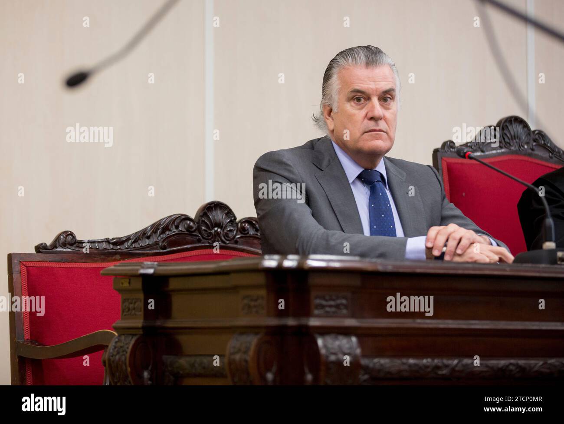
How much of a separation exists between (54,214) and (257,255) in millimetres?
1065

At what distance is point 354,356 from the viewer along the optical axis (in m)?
2.67

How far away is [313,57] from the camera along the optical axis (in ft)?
24.5

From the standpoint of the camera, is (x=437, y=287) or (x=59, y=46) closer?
(x=437, y=287)

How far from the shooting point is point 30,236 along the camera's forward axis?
257 inches

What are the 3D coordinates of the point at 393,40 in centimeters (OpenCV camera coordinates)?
(59, -91, 785)

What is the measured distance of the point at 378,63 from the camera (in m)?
4.98

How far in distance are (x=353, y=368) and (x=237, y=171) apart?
449cm

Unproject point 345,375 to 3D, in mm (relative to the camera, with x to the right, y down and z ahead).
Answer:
(115, 292, 2650)

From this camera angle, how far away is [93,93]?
6750 millimetres

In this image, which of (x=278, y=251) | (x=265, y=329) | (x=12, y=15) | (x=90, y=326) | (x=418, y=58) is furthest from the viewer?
(x=418, y=58)

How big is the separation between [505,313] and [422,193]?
2.13 m

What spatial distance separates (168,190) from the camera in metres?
6.93

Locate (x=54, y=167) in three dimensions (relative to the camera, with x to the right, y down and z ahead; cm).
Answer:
(-101, -20, 657)

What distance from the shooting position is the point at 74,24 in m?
6.75

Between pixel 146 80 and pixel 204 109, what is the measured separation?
32 centimetres

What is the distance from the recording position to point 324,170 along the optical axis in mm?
4801

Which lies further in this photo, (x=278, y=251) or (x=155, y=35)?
(x=155, y=35)

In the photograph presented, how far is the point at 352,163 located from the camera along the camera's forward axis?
16.3 ft

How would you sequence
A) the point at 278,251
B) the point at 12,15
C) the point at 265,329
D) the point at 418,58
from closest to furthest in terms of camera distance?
the point at 265,329
the point at 278,251
the point at 12,15
the point at 418,58

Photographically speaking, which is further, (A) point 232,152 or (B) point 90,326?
(A) point 232,152

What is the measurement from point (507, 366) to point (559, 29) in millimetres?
5810

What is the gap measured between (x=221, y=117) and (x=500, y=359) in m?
4.17
